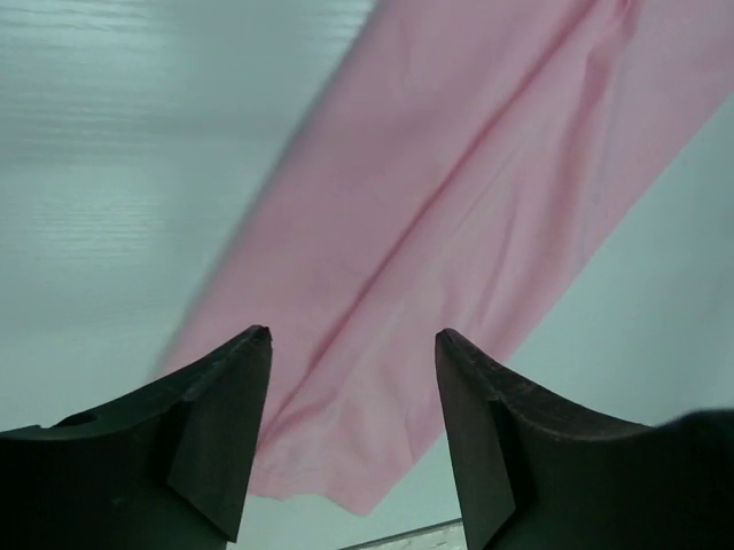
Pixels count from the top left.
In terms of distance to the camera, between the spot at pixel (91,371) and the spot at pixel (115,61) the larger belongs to the spot at pixel (91,371).
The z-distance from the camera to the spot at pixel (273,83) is 206 millimeters.
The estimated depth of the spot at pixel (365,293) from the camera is 278 millimeters.
